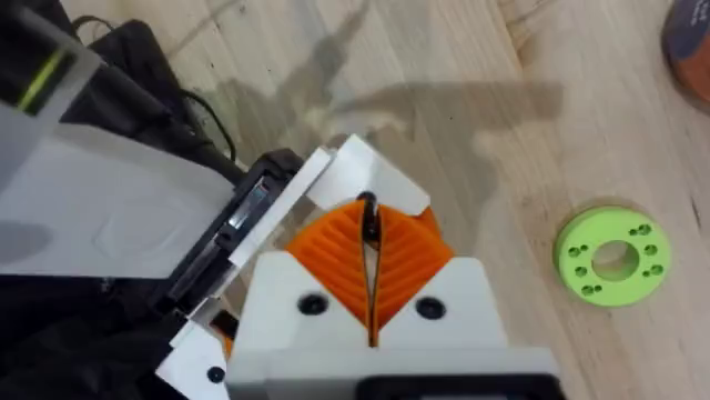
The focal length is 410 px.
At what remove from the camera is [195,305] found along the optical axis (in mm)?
204

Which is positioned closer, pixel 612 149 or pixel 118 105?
pixel 118 105

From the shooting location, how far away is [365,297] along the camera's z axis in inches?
4.80

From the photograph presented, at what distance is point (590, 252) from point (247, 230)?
10.74 inches

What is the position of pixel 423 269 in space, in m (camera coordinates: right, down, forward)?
(0.021, 0.025, 0.133)

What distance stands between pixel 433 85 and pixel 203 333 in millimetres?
244

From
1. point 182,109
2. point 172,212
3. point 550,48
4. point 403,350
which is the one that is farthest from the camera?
point 182,109

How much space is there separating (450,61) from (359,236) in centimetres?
22.1

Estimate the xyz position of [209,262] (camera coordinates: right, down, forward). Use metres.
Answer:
(-0.071, 0.032, 0.190)

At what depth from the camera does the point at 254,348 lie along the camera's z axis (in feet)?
0.340

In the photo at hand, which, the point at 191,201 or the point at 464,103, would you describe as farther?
the point at 464,103

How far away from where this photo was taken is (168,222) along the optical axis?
0.160 m

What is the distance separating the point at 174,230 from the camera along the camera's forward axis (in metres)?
0.166

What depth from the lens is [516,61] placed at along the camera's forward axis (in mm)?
316

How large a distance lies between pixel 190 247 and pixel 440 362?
0.421 feet

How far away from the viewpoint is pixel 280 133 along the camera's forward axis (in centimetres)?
35.6

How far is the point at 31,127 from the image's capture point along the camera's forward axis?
97mm

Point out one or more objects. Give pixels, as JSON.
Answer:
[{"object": "small black screw", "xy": [369, 222]}]
